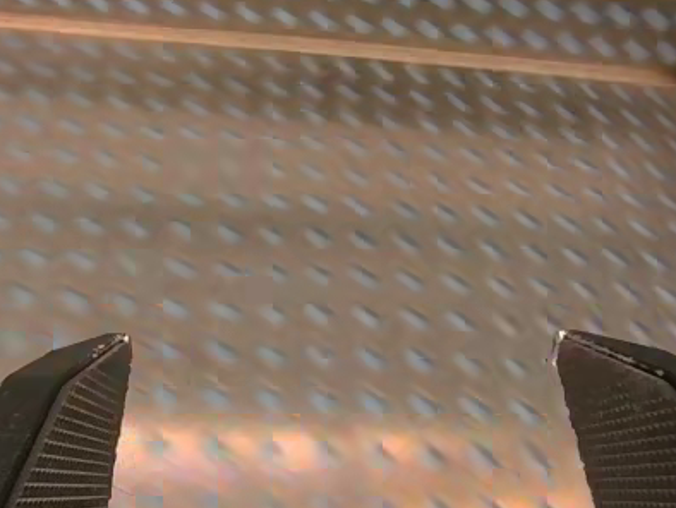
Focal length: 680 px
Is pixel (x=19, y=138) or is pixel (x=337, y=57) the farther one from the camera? pixel (x=337, y=57)
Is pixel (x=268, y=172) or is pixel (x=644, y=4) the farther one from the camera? pixel (x=644, y=4)
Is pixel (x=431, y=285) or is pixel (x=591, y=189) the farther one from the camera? pixel (x=591, y=189)
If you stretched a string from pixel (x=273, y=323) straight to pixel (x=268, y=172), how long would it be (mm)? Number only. 65
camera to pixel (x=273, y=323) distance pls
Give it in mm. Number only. 220
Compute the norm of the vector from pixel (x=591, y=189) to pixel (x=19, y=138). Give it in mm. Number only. 220
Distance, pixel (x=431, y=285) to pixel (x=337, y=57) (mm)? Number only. 113
